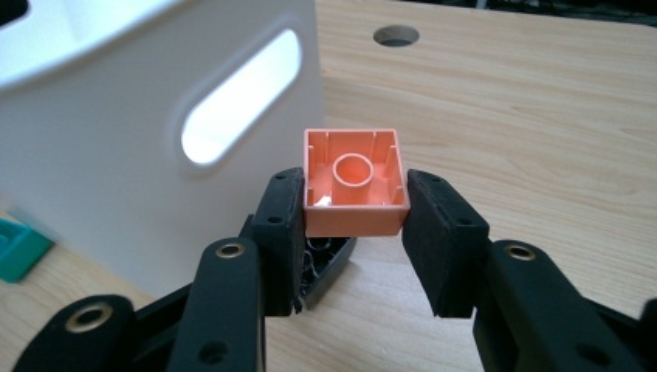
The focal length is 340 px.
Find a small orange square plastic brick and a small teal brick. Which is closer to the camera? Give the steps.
Small orange square plastic brick: pixel (349, 197), depth ≈ 10.8 cm
Small teal brick: pixel (25, 244), depth ≈ 21.3 cm
Depths: 10.8 < 21.3
Closer: small orange square plastic brick
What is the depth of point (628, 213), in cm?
20.6
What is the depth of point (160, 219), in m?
0.134
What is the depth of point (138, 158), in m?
0.113
